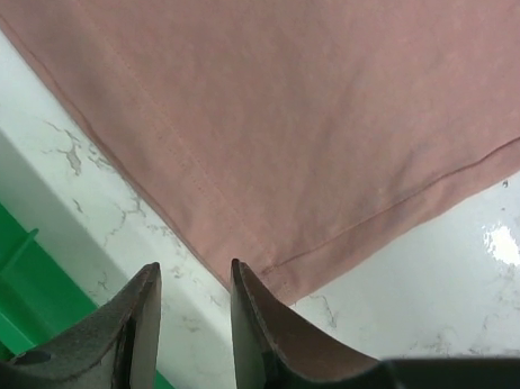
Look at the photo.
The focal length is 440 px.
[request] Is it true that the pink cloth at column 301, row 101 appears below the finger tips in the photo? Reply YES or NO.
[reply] NO.
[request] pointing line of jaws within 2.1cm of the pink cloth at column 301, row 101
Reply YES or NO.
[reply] NO.
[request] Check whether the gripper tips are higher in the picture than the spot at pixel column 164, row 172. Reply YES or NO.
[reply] NO.
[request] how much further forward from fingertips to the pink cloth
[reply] Roughly 6.5cm.
